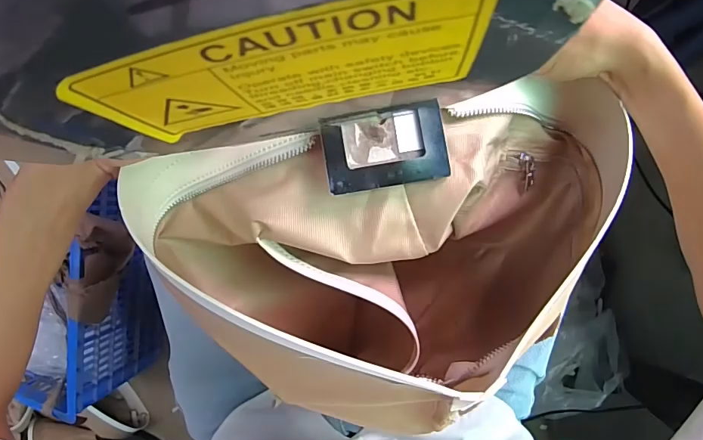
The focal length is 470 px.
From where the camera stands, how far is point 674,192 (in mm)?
247

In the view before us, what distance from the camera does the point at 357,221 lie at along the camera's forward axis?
0.836 feet

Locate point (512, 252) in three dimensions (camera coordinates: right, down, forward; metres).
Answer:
(0.143, 0.031, 0.394)

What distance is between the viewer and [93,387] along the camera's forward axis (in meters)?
0.781

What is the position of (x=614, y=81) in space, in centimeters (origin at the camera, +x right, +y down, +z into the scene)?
(16.0, -7.7, 23.7)

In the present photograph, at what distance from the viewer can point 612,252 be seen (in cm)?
92.6

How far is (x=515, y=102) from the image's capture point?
25.0 cm

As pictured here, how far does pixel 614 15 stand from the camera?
209mm

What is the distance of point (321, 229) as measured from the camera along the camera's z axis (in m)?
0.256

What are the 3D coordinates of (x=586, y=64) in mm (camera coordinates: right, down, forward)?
(132, -81, 223)

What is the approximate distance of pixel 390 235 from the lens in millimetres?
253

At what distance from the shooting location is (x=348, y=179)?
0.237m
